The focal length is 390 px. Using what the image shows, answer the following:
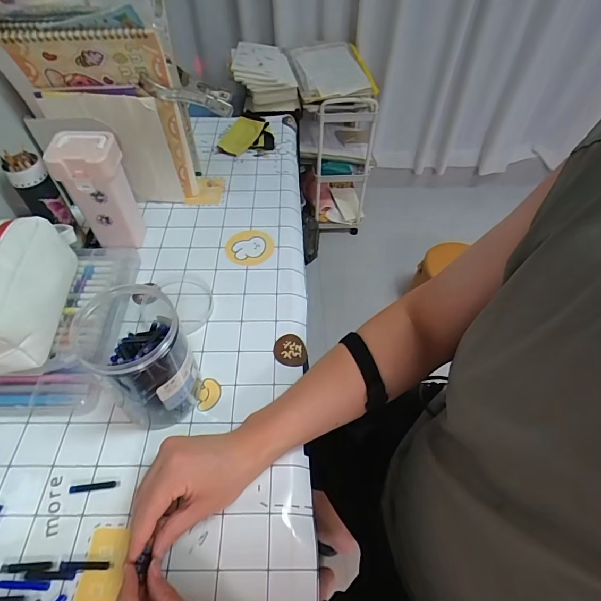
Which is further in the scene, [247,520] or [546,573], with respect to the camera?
[247,520]

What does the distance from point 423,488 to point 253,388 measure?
224 mm

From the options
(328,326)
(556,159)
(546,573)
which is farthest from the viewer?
(556,159)

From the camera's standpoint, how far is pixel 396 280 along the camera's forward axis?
1.984 metres

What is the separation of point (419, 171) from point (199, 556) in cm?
198.3

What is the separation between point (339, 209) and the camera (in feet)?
5.686

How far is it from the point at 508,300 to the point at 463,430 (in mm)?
120

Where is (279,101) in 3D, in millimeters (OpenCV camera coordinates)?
(-73, -691, 1343)

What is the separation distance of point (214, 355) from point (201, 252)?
0.201m

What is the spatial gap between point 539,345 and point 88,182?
55.7 centimetres

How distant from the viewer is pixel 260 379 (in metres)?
0.504

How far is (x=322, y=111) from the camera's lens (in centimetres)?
135.6

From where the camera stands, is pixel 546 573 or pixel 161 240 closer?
pixel 546 573

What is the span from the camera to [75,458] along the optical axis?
0.440 metres

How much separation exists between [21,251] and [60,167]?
12.6cm

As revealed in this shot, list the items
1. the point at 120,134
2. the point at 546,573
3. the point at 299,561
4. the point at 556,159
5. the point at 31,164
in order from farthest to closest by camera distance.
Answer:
the point at 556,159
the point at 120,134
the point at 31,164
the point at 299,561
the point at 546,573

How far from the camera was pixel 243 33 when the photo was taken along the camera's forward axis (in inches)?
73.50

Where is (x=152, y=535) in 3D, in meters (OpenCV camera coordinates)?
(-0.133, 0.211, 0.347)

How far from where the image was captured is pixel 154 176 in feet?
2.203

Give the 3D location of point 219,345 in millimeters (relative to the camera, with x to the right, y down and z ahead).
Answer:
(-113, 62, 534)

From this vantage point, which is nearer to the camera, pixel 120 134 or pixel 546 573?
pixel 546 573

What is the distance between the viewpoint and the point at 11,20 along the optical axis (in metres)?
0.482

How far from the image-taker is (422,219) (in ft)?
6.708
